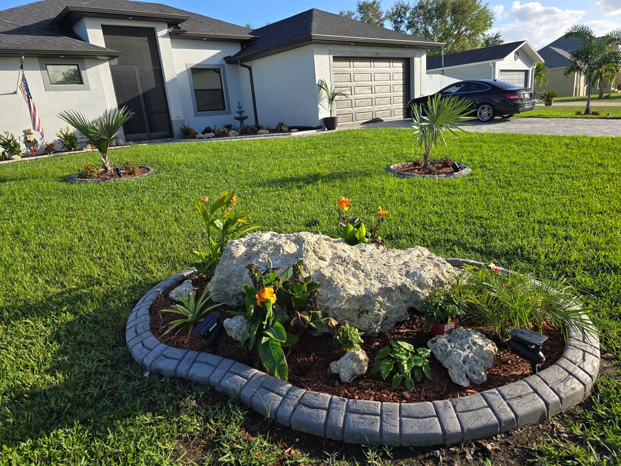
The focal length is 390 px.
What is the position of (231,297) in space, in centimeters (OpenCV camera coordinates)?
(-59, 48, 286)

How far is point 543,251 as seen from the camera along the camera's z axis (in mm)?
3623

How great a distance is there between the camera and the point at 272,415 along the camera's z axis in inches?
80.4

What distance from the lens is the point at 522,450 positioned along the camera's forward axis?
1.83 meters

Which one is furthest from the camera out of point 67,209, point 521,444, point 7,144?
point 7,144

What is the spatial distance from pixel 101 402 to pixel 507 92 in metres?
14.1

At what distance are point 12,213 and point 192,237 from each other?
10.1 feet

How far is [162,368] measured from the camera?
2.41m

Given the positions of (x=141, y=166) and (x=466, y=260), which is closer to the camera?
(x=466, y=260)

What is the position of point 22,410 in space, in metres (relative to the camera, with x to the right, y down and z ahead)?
(-1.62, 1.00, 2.18)

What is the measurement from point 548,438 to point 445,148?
7.24m

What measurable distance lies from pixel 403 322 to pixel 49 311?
280cm

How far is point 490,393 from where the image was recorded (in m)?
2.01

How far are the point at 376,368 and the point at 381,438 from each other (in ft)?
1.42

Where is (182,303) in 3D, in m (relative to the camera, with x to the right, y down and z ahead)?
(-1.03, 0.56, 3.09)

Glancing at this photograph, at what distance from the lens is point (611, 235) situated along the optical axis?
3844 millimetres

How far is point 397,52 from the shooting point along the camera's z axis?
1627cm

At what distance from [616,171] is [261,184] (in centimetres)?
557

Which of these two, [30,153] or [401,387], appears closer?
[401,387]

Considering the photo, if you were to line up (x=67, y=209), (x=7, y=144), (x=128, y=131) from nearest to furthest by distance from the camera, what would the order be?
(x=67, y=209) < (x=7, y=144) < (x=128, y=131)

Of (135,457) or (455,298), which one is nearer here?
(135,457)

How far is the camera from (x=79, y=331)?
2.88 m

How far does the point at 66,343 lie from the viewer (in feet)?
9.05
